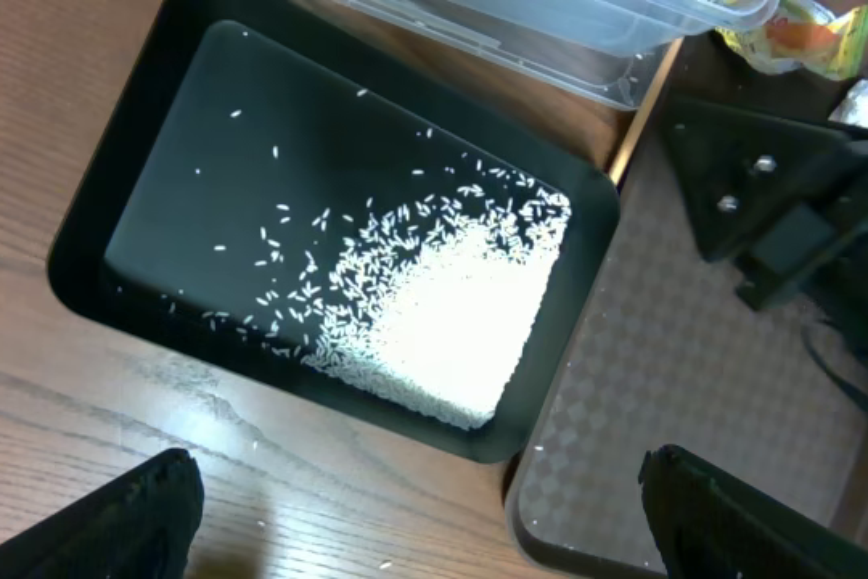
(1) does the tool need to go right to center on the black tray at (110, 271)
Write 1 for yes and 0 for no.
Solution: 0
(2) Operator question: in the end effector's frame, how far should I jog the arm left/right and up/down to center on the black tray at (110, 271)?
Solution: left 17.3 cm, down 4.6 cm
